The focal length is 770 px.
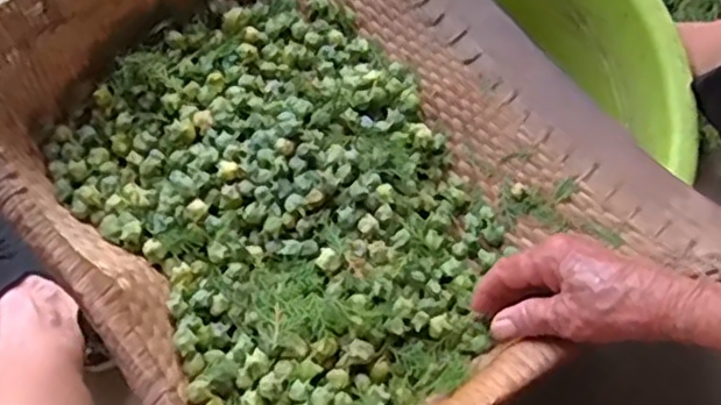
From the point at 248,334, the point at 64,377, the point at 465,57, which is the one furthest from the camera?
the point at 465,57

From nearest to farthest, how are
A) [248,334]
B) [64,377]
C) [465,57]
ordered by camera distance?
[248,334] < [64,377] < [465,57]

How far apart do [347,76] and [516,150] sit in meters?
0.153

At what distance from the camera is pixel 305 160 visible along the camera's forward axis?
1.798 feet

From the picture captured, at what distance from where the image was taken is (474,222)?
60.1 centimetres

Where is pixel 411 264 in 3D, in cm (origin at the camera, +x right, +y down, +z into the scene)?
(3.5, 4.3, 53.5)

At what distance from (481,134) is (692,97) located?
6.97 inches

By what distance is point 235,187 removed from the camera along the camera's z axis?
539mm

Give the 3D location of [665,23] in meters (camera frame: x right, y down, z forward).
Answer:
(0.257, -0.151, 0.642)

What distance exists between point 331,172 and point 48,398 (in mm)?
258

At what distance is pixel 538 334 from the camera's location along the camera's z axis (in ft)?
1.589

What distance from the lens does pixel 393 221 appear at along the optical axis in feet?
1.810

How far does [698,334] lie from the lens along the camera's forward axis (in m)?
0.421

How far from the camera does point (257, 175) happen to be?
542 millimetres

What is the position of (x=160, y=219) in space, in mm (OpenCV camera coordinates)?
(-138, 11, 530)

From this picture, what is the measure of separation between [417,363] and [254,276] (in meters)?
0.124

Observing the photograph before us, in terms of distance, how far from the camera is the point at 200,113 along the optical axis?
55.6 cm

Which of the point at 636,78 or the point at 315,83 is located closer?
the point at 315,83

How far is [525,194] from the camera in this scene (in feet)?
2.013

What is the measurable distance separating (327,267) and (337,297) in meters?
0.022

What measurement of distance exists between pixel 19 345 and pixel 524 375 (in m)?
0.391

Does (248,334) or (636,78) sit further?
(636,78)
